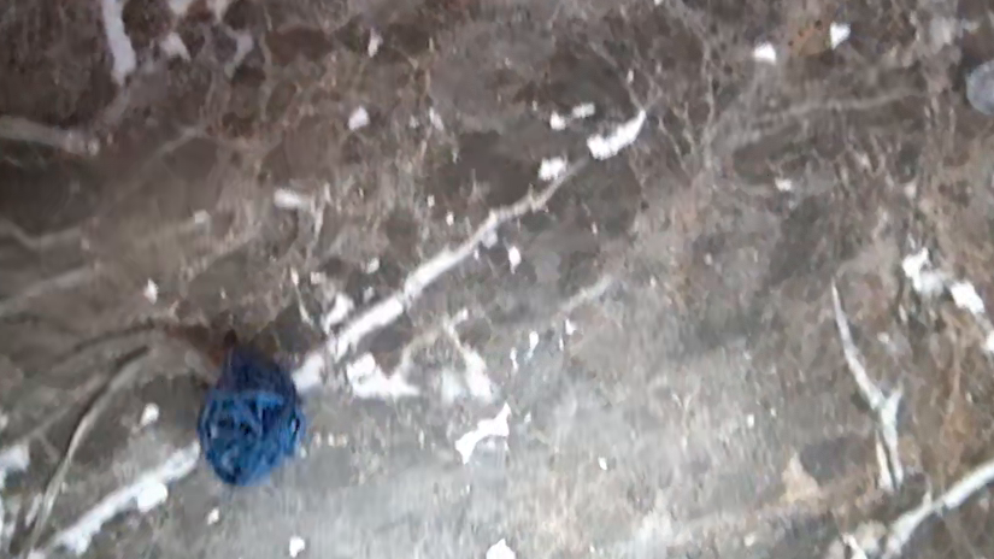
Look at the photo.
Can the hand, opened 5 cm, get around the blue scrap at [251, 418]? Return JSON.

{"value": true}

